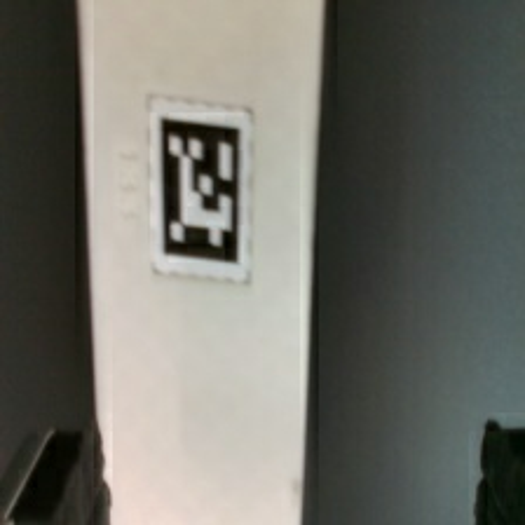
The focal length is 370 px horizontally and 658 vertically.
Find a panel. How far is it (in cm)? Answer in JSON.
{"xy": [200, 258], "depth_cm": 9.4}
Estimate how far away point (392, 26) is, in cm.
11.6
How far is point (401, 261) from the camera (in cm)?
12.7
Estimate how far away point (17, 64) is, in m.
0.120
